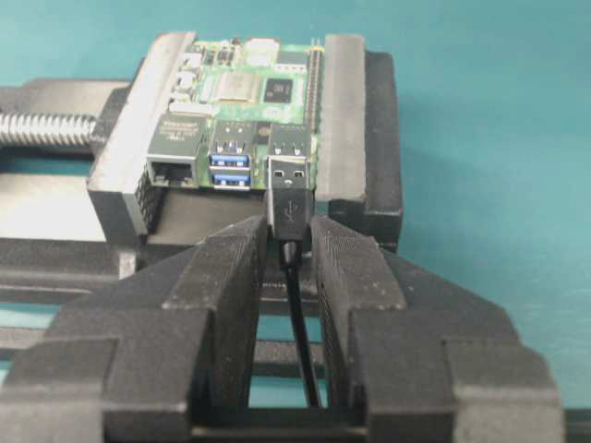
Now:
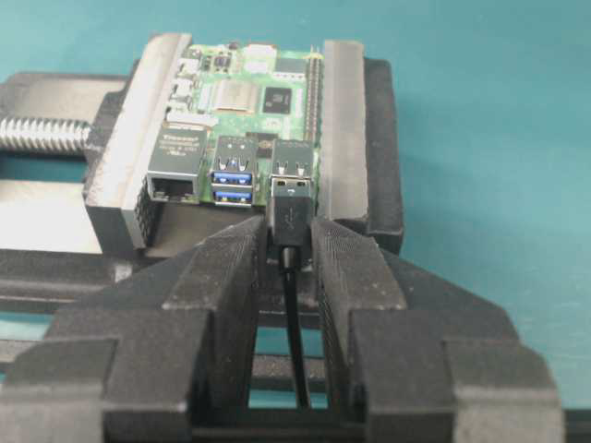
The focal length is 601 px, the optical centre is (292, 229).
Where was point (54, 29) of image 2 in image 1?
[69, 37]
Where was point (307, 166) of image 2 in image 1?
[303, 147]
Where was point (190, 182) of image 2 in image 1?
[189, 165]
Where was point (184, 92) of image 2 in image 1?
[187, 85]
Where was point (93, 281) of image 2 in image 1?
[99, 269]
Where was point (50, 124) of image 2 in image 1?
[58, 119]
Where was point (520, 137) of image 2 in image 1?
[527, 130]
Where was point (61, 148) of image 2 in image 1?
[69, 142]
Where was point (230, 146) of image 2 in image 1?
[228, 130]
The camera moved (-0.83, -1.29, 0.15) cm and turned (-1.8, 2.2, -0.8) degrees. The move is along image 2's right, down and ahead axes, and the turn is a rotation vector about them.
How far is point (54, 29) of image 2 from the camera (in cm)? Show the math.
Same point in image 1: (69, 37)
Lens distortion: small
With the camera's turn undone = (69, 37) rotated by (1.8, -2.2, 0.8) degrees = (43, 10)
Parallax in y = 10 - 29 = -19 px
Pixels from centre = 10 - 229 = -219 px
Depth = (focal length · move down - pixels from centre · move ahead) / parallax = (601 · (-1.29) - (-219) · 0.15) / (-19) = (-775.29 - (-32.85)) / (-19) = -742.44 / (-19) = 39.1 cm
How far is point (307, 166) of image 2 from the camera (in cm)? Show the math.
Same point in image 1: (303, 147)
Lens distortion: small
With the camera's turn undone = (303, 147) rotated by (1.8, -2.2, 0.8) degrees = (281, 128)
Parallax in y = 128 - 166 = -38 px
Pixels from centre = 128 - 229 = -101 px
Depth = (focal length · move down - pixels from centre · move ahead) / parallax = (601 · (-1.29) - (-101) · 0.15) / (-38) = (-775.29 - (-15.15)) / (-38) = -760.14 / (-38) = 20.0 cm
